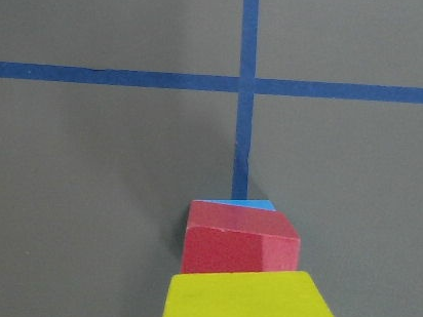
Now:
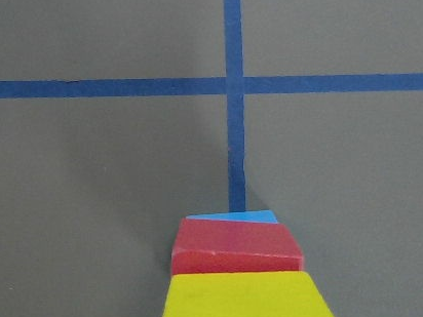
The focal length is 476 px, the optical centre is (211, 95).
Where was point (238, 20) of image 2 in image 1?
[255, 26]
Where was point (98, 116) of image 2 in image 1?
[120, 103]
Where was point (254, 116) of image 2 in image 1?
[261, 114]
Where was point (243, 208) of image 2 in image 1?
[245, 197]
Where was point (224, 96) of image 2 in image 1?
[236, 94]
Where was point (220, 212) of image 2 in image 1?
[223, 199]
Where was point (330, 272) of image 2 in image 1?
[318, 261]
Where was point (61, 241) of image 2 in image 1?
[77, 213]
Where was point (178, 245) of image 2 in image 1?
[191, 221]
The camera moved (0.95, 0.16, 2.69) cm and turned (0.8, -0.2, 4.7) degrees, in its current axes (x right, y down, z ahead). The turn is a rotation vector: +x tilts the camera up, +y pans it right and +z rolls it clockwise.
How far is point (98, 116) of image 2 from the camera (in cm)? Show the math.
Match in image 1: (120, 103)
Lens distortion: small
Corrected for the turn = (120, 103) rotated by (-0.8, 0.2, -4.7) degrees = (123, 117)
Parallax in x = 123 - 98 = 25 px
Pixels from centre = 123 - 211 = -88 px
Depth = (focal length * move right - pixels from centre * move ahead) / parallax = (476 * 0.95 - (-88) * 2.69) / 25 = (452.2 - (-236.72)) / 25 = 688.92 / 25 = 27.6 cm
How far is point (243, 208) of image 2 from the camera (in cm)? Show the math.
Match in image 1: (245, 197)
Lens distortion: small
Corrected for the turn = (245, 197) rotated by (-0.8, 0.2, -4.7) degrees = (255, 201)
Parallax in x = 255 - 243 = 12 px
Pixels from centre = 255 - 211 = 44 px
Depth = (focal length * move right - pixels from centre * move ahead) / parallax = (476 * 0.95 - 44 * 2.69) / 12 = (452.2 - 118.36) / 12 = 333.84 / 12 = 27.8 cm
